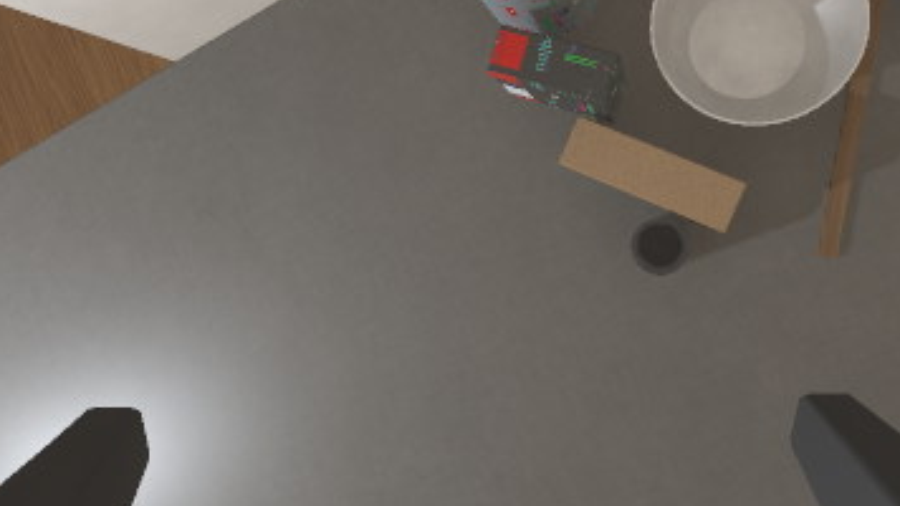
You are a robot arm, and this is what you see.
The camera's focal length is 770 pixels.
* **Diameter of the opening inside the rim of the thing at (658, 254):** 2.7 cm
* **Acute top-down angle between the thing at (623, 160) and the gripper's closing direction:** 24 deg
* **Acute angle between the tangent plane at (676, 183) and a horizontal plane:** 0 deg
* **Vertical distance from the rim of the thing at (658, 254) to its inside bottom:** 3.2 cm
